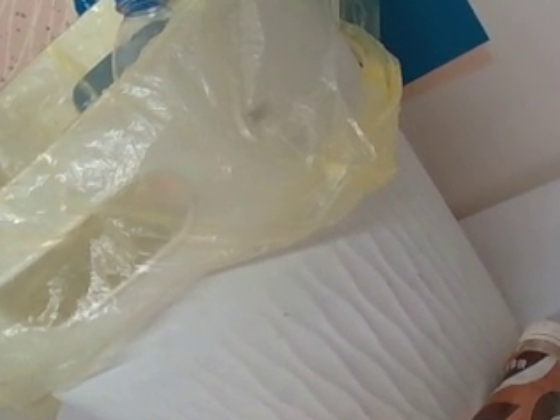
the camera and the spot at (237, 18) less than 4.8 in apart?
no
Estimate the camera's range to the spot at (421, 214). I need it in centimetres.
35.7 cm
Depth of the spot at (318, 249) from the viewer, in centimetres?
30.0 cm
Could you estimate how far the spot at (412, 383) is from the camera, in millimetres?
347 mm
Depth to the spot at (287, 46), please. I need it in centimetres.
26.8 cm
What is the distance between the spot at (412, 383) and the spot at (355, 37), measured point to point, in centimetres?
17.2 cm
